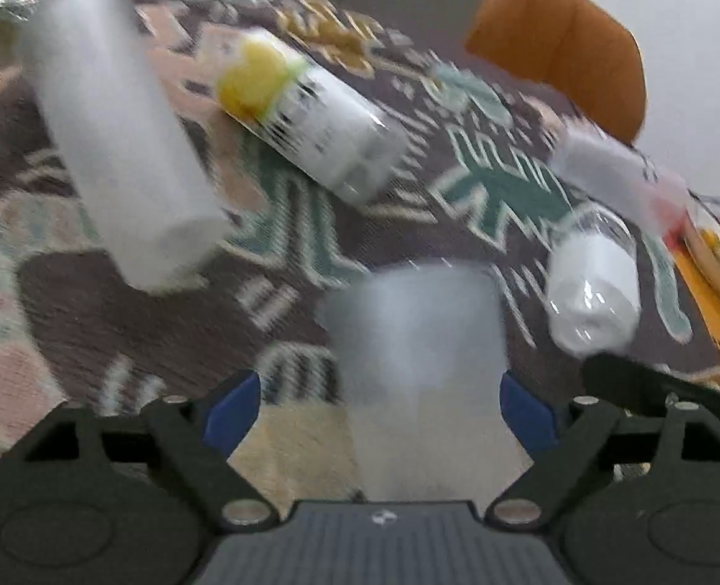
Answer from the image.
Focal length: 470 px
How far away does the orange chair located at (567,43) sit from the point where this was shot, in m? Answer in JSON.
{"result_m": 0.761}

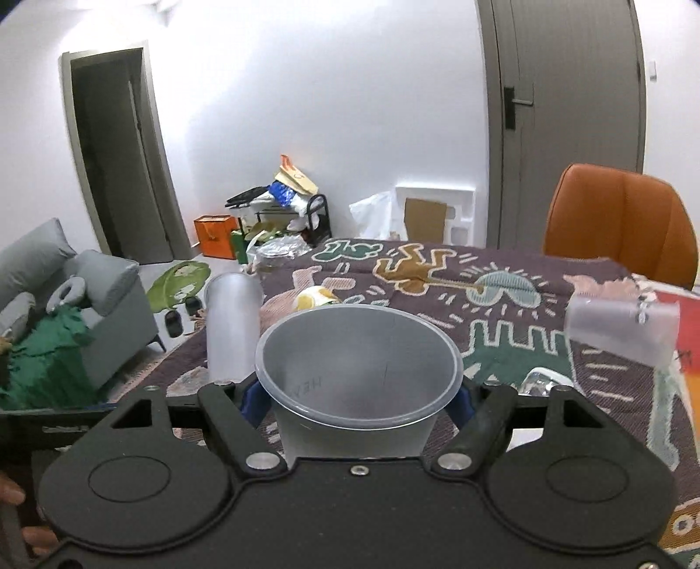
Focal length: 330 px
How far away does the point at (429,359) sit from the point where this was shot, in m? Answer in JSON.
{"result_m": 0.136}

